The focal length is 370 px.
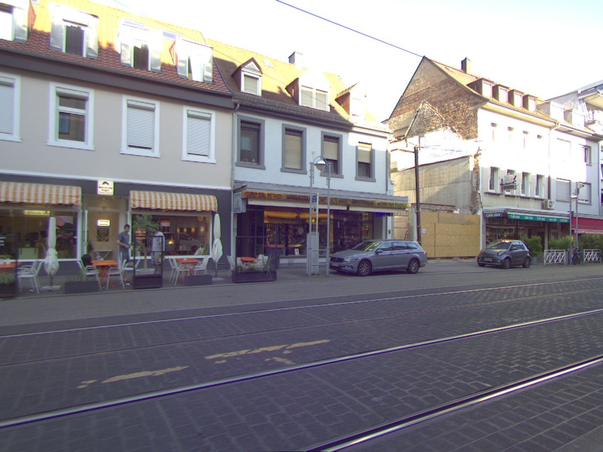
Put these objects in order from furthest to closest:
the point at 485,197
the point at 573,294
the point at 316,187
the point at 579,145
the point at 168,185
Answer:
1. the point at 579,145
2. the point at 485,197
3. the point at 316,187
4. the point at 168,185
5. the point at 573,294

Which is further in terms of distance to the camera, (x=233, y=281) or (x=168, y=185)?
(x=168, y=185)

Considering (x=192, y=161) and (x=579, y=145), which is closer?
(x=192, y=161)

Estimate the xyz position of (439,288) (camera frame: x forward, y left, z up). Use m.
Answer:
(10.08, -3.77, -1.65)

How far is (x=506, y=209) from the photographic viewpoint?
80.2 feet

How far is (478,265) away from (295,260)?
33.2 ft

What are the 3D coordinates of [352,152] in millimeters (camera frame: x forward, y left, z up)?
(20171, -2780, 3819)

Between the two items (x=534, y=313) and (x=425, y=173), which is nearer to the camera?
(x=534, y=313)

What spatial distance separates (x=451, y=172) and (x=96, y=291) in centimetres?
2435

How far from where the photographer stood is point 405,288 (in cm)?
1002

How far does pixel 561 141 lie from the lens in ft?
104

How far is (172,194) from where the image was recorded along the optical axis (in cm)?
1498

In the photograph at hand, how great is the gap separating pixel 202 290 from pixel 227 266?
3.90m

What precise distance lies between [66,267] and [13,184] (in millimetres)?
3172

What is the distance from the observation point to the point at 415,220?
22397 millimetres

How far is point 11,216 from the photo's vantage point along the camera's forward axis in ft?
55.9

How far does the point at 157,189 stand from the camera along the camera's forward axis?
48.8ft

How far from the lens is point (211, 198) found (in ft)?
51.7

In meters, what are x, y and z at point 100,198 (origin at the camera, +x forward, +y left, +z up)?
(15.92, 8.60, 1.12)

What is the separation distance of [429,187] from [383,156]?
30.1 feet

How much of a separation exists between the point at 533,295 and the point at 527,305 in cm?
175

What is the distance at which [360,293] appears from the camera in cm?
892

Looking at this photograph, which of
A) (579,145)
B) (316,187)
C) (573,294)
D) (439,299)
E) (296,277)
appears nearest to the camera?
(439,299)
